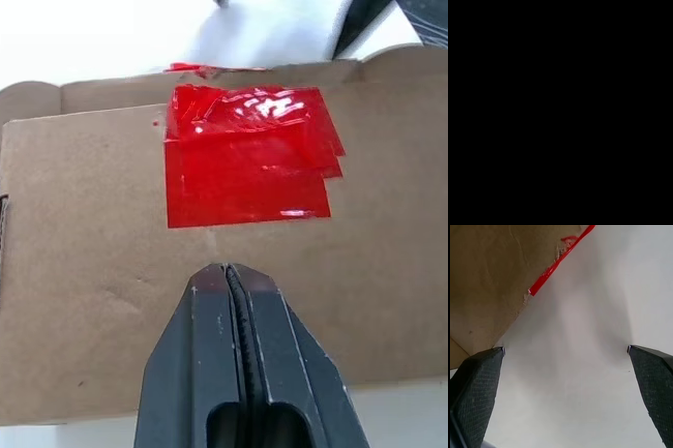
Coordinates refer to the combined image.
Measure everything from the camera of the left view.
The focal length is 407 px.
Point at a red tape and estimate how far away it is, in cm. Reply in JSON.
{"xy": [245, 155], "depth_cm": 12.0}
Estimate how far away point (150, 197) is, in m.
0.116
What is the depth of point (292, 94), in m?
0.129
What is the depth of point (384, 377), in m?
0.097
